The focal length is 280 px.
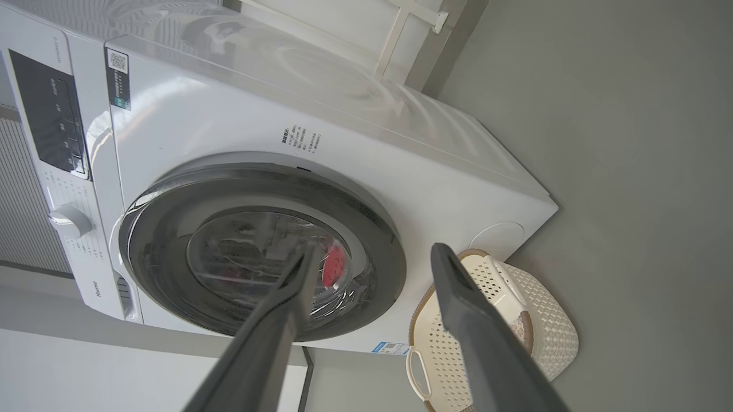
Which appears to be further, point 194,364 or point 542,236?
point 194,364

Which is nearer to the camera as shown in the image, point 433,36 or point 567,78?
point 567,78

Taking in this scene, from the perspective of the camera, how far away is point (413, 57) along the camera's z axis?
121.0 cm

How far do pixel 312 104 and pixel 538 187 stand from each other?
1.410 feet

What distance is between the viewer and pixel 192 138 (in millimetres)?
356

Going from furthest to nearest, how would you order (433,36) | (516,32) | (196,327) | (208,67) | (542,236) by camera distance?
(433,36) > (516,32) > (196,327) > (542,236) > (208,67)

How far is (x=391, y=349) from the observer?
2.610 feet

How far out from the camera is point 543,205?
48.3 centimetres

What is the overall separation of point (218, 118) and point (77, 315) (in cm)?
205.6

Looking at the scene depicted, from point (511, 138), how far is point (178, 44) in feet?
2.24

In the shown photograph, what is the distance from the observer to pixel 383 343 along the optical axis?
2.506 ft

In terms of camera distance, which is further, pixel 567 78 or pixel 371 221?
pixel 567 78

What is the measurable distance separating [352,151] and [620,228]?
42.2 cm

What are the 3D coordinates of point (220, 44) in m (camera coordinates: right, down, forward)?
(-0.214, -0.272, 0.409)

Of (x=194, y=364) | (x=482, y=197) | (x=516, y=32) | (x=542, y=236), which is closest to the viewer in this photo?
(x=482, y=197)

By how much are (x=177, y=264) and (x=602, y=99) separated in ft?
2.63

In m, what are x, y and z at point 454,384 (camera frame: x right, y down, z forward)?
(0.184, 0.319, 0.564)

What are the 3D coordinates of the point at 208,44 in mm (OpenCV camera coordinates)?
(-220, -260, 389)

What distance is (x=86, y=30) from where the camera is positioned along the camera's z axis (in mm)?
284

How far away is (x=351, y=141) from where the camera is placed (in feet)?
1.23

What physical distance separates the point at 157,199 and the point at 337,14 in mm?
1101

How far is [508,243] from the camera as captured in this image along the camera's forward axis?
0.54 meters

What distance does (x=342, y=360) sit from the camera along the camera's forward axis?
4.579 ft
